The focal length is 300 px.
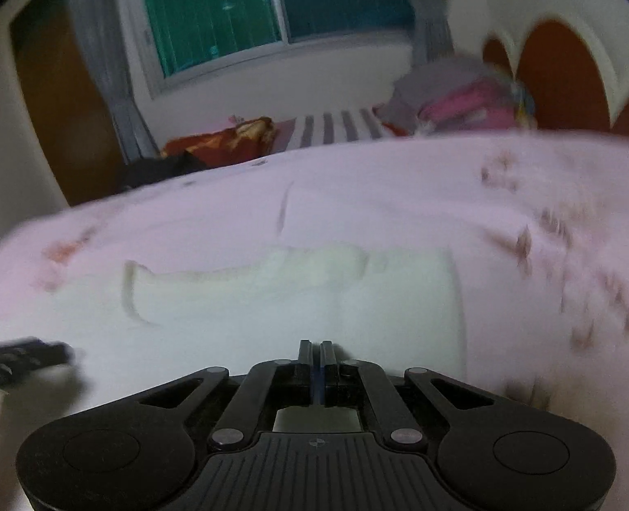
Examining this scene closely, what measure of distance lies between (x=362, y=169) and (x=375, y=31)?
1.596 meters

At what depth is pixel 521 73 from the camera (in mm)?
978

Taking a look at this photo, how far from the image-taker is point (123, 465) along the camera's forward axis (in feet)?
0.125

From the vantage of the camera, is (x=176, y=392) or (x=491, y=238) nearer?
(x=176, y=392)

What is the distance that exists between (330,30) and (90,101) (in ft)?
5.224

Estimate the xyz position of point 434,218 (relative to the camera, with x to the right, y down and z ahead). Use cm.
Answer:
(9.9, -3.2, 23.8)

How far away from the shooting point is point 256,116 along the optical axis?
165.3 cm

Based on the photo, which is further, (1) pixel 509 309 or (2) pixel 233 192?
(2) pixel 233 192

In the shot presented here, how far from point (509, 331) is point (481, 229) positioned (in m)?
0.099

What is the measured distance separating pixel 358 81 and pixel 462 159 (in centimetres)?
149.8

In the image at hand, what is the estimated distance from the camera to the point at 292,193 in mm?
305

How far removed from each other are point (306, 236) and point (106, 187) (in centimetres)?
225.0

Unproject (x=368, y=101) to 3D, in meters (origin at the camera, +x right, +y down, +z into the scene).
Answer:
(0.309, -0.895, 1.587)

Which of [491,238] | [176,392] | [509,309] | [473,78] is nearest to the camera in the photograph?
[176,392]

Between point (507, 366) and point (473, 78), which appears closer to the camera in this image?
point (507, 366)

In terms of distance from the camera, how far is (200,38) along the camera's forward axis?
137.5cm

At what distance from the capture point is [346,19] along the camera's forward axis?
133.2 centimetres

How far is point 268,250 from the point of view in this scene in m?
0.239

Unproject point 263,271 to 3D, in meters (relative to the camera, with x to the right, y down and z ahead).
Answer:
(-0.038, 0.011, 0.221)

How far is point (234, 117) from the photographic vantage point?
1.654 m

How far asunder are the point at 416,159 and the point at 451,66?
1193mm

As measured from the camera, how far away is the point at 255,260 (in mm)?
233

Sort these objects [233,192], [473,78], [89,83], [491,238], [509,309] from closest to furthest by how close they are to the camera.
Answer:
1. [509,309]
2. [491,238]
3. [233,192]
4. [473,78]
5. [89,83]
